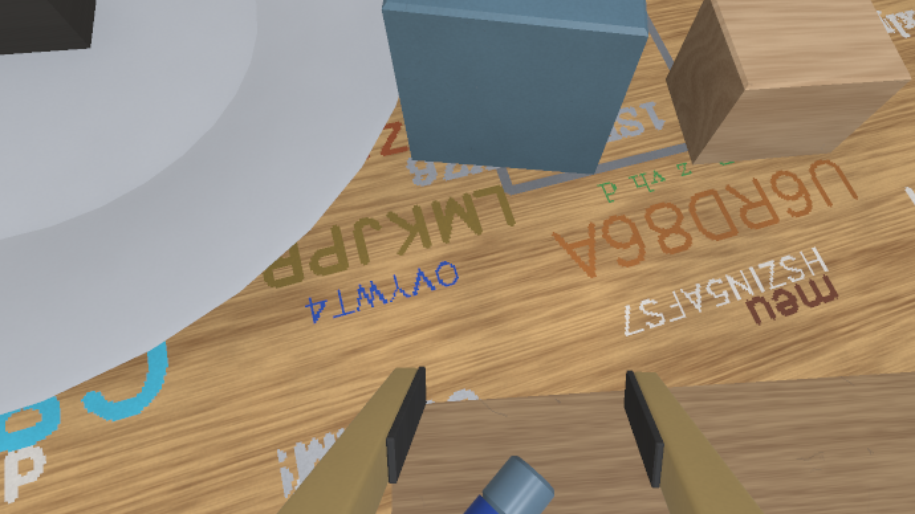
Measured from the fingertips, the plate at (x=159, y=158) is 0.124 m away.
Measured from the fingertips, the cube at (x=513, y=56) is 0.080 m away.
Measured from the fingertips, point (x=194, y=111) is 0.129 m away.
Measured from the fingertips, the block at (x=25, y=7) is 0.174 m away.
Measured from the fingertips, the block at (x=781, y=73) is 0.108 m away.
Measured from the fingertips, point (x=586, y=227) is 0.054 m away.
